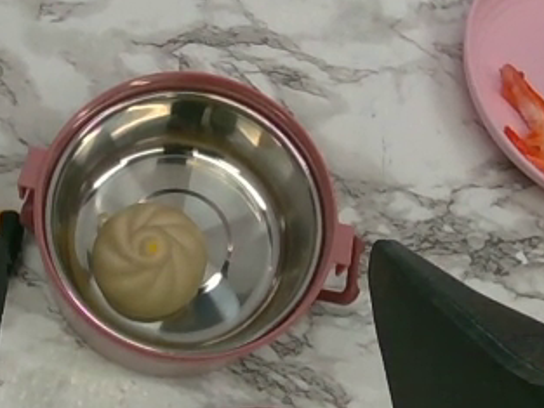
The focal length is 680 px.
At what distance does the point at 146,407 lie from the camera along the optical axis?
13.73 inches

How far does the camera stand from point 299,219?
1.177 feet

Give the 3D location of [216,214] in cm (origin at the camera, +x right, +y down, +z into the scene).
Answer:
(-3.2, 0.6, 38.9)

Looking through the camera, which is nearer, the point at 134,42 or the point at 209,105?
the point at 209,105

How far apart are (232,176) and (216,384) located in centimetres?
11.3

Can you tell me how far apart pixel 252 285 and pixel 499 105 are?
0.692 feet

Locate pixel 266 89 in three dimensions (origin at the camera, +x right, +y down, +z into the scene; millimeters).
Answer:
(-4, -73, 429)

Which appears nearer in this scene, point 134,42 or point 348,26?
point 134,42

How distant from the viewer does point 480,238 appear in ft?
1.405

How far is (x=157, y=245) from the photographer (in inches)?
13.15

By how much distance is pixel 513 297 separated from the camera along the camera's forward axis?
0.420 m

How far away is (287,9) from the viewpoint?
454 mm

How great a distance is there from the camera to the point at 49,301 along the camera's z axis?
0.354 metres

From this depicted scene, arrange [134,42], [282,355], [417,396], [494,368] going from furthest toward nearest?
[134,42], [282,355], [417,396], [494,368]

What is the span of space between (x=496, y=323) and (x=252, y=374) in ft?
0.924

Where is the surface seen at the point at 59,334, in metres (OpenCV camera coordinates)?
(-0.110, 0.068, 0.350)

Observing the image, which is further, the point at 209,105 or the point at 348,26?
the point at 348,26

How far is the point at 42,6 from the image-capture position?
41.2cm

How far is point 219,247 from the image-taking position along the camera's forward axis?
1.258 ft

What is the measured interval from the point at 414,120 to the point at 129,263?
0.215 m

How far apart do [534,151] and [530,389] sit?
394 millimetres

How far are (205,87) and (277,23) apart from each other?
121mm

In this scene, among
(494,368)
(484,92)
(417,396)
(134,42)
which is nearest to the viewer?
(494,368)
